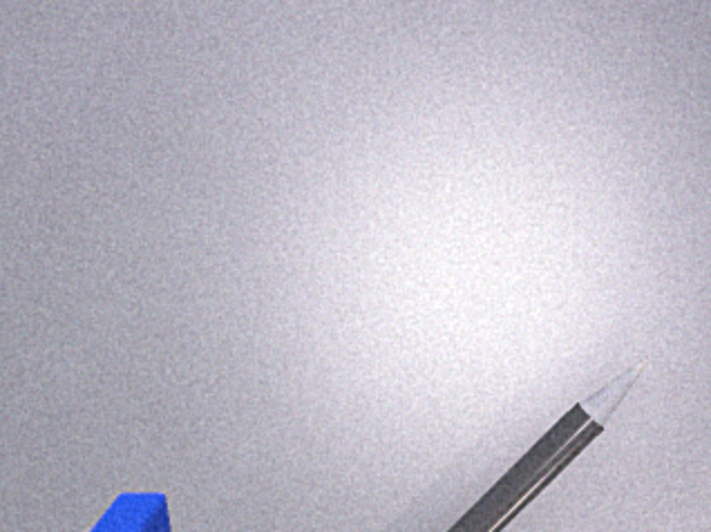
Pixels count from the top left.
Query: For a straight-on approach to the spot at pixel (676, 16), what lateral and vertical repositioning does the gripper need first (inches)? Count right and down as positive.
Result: [2.1, -3.2]
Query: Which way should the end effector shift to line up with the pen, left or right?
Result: right
